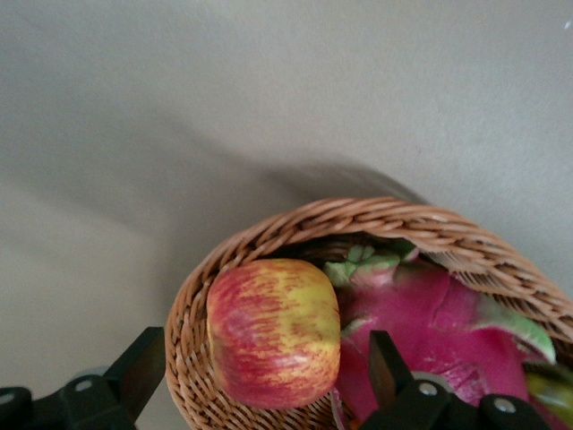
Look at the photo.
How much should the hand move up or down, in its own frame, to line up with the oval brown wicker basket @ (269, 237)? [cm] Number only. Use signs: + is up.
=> 5.0
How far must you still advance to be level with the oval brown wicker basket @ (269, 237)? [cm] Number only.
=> 2.3
